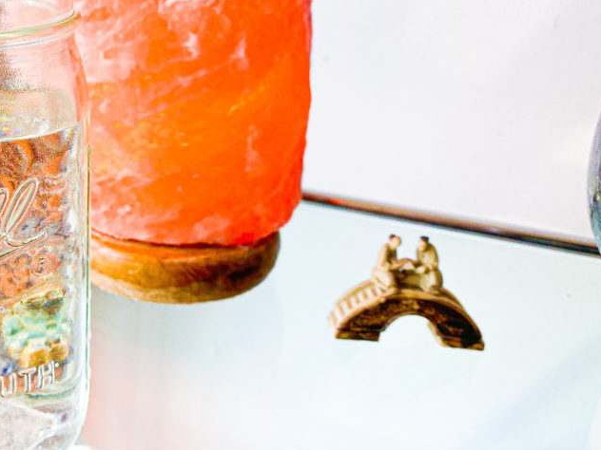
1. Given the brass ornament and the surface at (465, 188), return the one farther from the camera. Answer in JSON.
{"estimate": "surface at (465, 188)"}
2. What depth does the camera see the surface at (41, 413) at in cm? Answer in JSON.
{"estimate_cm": 42.4}
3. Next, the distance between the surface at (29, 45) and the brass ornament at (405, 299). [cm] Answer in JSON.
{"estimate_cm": 20.2}
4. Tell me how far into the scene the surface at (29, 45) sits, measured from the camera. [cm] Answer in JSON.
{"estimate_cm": 38.8}
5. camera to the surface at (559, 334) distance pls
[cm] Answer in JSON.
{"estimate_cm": 55.4}
